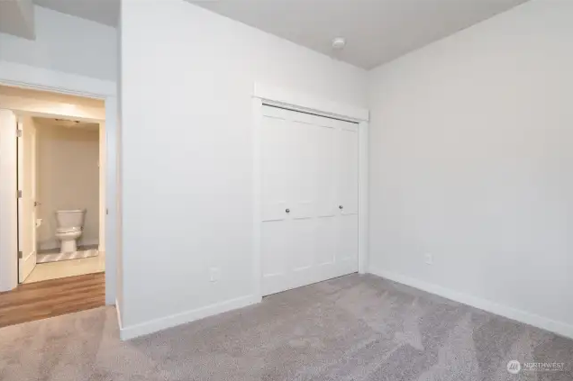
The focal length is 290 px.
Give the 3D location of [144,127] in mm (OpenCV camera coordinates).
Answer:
(-1056, -469, 2134)

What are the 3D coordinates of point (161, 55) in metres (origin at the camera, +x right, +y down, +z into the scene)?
(-0.96, -1.04, 2.21)

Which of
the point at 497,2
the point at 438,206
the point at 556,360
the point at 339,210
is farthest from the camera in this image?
the point at 339,210

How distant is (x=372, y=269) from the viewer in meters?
3.60

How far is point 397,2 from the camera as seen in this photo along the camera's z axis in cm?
229

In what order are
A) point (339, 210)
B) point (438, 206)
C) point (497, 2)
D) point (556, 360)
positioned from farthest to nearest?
point (339, 210) → point (438, 206) → point (497, 2) → point (556, 360)

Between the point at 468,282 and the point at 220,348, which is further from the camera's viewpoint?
the point at 468,282

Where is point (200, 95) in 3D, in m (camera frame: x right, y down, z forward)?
(-0.72, -0.79, 2.39)

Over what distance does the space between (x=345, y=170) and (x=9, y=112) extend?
151 inches

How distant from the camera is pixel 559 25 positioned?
216 cm

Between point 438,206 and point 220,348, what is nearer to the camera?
point 220,348

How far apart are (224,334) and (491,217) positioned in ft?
8.03

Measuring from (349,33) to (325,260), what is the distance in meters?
2.41

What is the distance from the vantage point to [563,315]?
214cm

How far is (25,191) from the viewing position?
3.61m

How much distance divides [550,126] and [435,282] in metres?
1.69

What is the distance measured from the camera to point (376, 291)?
2991 mm

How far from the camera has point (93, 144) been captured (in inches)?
222

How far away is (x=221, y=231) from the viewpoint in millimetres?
2504

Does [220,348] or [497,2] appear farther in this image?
[497,2]

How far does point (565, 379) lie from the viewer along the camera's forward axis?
1.64 meters

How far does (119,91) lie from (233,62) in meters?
0.98

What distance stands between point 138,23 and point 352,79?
7.64ft
